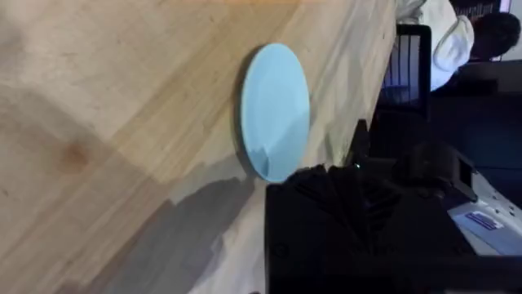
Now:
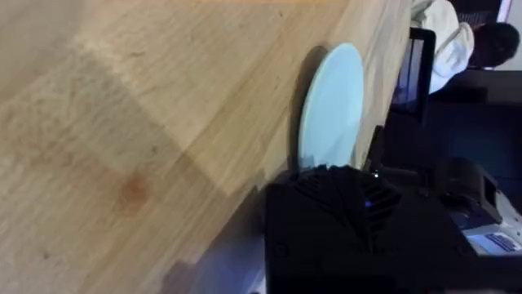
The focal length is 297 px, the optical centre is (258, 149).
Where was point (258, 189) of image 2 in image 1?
[206, 166]
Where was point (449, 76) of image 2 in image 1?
[452, 70]
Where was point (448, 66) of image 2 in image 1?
[450, 60]
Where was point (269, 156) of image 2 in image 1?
[215, 138]
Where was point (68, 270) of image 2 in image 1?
[23, 206]
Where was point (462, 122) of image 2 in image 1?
[472, 115]
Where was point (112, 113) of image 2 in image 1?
[50, 95]
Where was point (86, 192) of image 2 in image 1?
[34, 151]
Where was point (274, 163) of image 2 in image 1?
[222, 145]
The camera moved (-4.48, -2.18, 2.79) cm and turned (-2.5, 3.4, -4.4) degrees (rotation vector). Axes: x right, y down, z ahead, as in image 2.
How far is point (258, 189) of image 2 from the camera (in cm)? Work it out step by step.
Match in image 1: (206, 166)
Lens distortion: small
Without the rotation = (206, 166) rotated by (2.5, -3.4, 4.4) degrees = (187, 148)
Parallax in x = 187 - 258 = -71 px
Pixels from centre = 187 - 258 = -71 px
Depth = (focal length * move right - pixels from centre * move ahead) / parallax = (297 * (-4.48) - (-71) * 2.79) / (-71) = (-1330.56 - (-198.09)) / (-71) = -1132.47 / (-71) = 16.0 cm
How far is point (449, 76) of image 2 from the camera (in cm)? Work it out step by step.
Match in image 1: (452, 70)
Lens distortion: small
Without the rotation = (452, 70) rotated by (2.5, -3.4, 4.4) degrees = (436, 73)
Parallax in x = 436 - 449 = -13 px
Pixels from centre = 436 - 258 = 178 px
Depth = (focal length * move right - pixels from centre * move ahead) / parallax = (297 * (-4.48) - 178 * 2.79) / (-13) = (-1330.56 - 496.62) / (-13) = -1827.18 / (-13) = 140.6 cm
